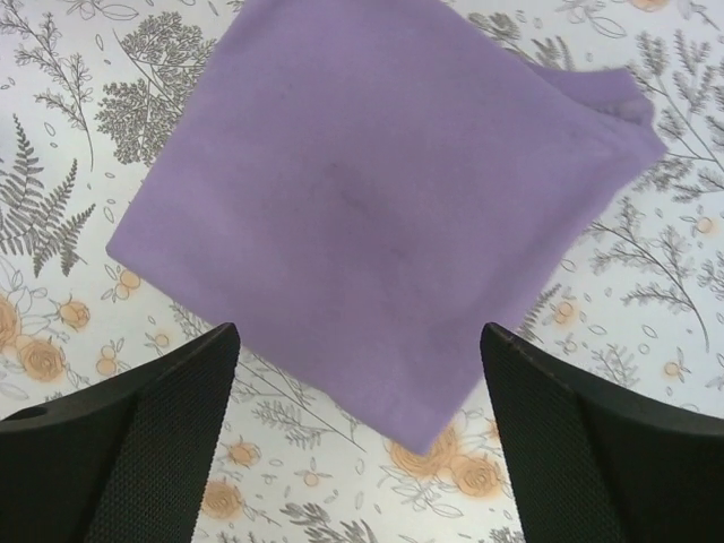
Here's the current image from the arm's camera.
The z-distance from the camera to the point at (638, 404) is 0.082 m.
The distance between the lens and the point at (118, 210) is 0.268 m.
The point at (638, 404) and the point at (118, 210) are 0.281 m apart.
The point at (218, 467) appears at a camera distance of 0.292 m.
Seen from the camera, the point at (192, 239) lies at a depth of 0.266 m.
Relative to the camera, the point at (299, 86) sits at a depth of 0.254 m.
